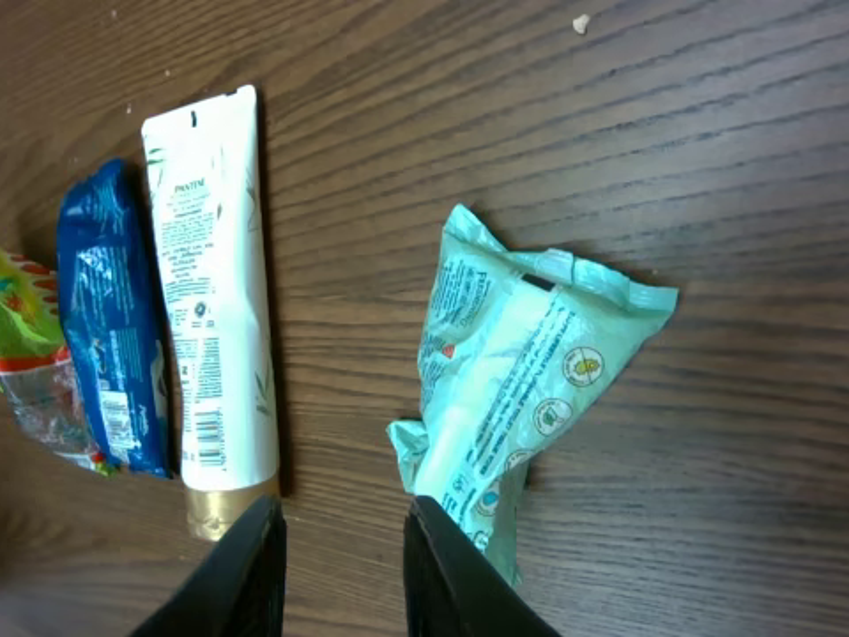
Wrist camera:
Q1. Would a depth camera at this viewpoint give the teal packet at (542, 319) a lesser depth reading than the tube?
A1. yes

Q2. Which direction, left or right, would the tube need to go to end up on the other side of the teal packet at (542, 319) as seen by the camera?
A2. right

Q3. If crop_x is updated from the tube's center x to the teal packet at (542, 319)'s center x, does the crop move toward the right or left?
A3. right

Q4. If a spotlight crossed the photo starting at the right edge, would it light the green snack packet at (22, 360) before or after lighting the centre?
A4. after

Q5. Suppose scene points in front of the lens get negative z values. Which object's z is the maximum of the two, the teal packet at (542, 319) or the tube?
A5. the teal packet

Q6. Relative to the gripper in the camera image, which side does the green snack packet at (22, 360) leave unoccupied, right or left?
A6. right

